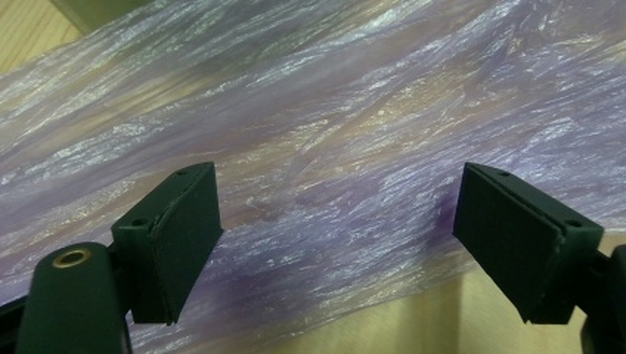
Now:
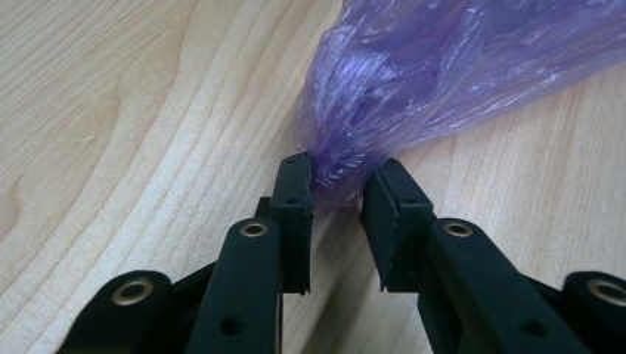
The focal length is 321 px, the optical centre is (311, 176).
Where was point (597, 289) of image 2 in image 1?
on the gripper
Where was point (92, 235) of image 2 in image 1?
out of view
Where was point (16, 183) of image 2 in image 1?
out of view
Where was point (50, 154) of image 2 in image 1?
out of view
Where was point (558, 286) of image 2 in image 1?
out of view
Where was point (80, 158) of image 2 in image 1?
out of view
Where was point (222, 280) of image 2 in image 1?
on the gripper
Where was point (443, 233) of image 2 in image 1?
on the gripper
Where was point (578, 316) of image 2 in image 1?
on the gripper
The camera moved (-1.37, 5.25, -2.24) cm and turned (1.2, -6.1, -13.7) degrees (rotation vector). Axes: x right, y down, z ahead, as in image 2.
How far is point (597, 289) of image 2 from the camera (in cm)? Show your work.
Same point in image 1: it moves with the camera, so can't triangulate
Depth by eye ≈ 5.7 cm
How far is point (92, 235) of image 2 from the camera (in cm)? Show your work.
Same point in image 1: out of view, so can't triangulate
Depth by eye ≈ 10.9 cm
